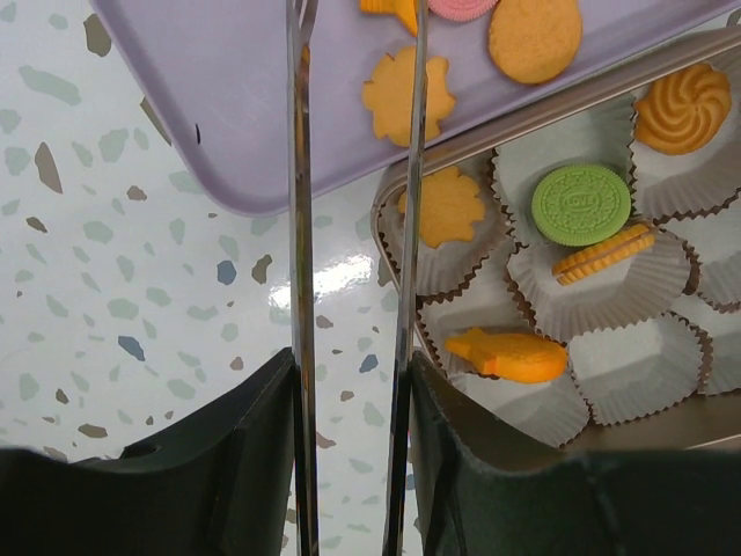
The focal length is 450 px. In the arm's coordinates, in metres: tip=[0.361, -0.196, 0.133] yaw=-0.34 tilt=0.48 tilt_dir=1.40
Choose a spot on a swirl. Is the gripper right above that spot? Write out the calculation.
Swirl: at (682, 107)
Spot straight below the gripper: (378, 250)
Error right in the image ~ 0.142 m
Error up in the image ~ 0.079 m
Image right, in the arm's axes = (cos(yaw), sin(yaw)) = (cos(-0.34), sin(-0.34)) = (0.943, -0.333)
Image up, in the arm's axes = (-sin(yaw), cos(yaw)) = (0.333, 0.943)
Move = error right * image right + error up * image up = 0.142 * (0.943, -0.333) + 0.079 * (0.333, 0.943) = (0.160, 0.027) m
Goal = tip + move = (0.361, -0.196) + (0.160, 0.027) = (0.521, -0.169) m
Distance to move = sqrt(0.160**2 + 0.027**2) = 0.162 m
Lined up (within 0.02 m)? 0.162 >= 0.02, so no
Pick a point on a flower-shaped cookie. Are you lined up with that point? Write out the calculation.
Flower-shaped cookie: at (406, 95)
Spot straight below the gripper: (378, 250)
Error right in the image ~ 0.015 m
Error up in the image ~ 0.082 m
Image right, in the arm's axes = (cos(yaw), sin(yaw)) = (cos(-0.34), sin(-0.34)) = (0.943, -0.333)
Image up, in the arm's axes = (-sin(yaw), cos(yaw)) = (0.333, 0.943)
Move = error right * image right + error up * image up = 0.015 * (0.943, -0.333) + 0.082 * (0.333, 0.943) = (0.041, 0.072) m
Goal = tip + move = (0.361, -0.196) + (0.041, 0.072) = (0.402, -0.124) m
Distance to move = sqrt(0.041**2 + 0.072**2) = 0.083 m
Lined up (within 0.02 m)? 0.083 >= 0.02, so no
